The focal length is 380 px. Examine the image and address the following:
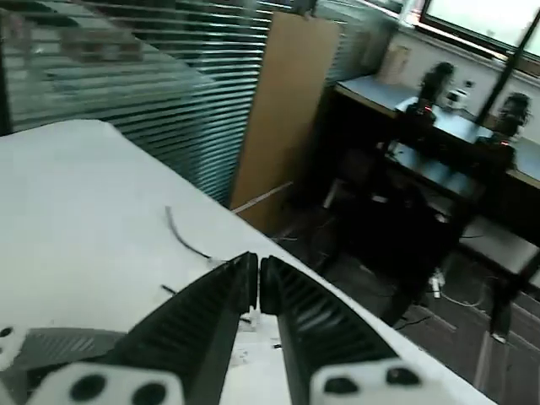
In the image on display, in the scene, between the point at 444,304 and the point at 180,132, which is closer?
the point at 180,132

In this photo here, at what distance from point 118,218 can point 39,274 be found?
0.474 feet

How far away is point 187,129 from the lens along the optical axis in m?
1.160

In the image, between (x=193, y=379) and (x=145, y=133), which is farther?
(x=145, y=133)

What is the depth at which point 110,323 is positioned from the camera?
455 millimetres

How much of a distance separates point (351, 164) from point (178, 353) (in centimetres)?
197.6

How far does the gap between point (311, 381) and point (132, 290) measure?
47.1 centimetres

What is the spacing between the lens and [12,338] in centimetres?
40.8

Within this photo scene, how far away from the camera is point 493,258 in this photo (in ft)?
6.776

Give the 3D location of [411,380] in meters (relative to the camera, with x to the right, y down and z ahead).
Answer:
(0.028, 0.036, 0.074)

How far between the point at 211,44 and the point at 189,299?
42.08 inches

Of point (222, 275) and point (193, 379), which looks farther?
point (222, 275)

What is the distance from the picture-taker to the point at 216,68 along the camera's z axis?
1121mm

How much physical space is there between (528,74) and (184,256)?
1916mm

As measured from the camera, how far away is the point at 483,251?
2.086 meters

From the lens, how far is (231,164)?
4.657 feet

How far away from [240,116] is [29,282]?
95.6 centimetres

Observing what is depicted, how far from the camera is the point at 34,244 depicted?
516 mm

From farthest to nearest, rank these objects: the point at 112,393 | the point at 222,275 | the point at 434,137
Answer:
1. the point at 434,137
2. the point at 222,275
3. the point at 112,393

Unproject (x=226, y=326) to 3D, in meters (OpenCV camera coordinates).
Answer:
(-0.010, 0.033, 0.099)

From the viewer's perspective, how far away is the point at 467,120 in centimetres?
158.4

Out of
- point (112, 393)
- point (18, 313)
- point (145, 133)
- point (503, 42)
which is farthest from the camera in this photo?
point (503, 42)

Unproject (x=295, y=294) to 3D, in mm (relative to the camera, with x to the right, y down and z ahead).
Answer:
(9, 27, 107)
